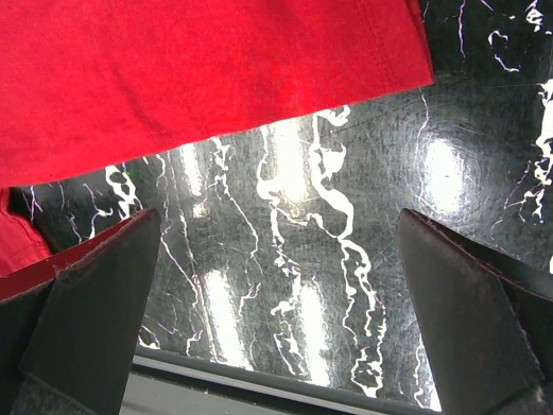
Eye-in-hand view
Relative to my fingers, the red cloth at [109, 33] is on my left.
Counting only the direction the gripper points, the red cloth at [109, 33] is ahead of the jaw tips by 16cm.
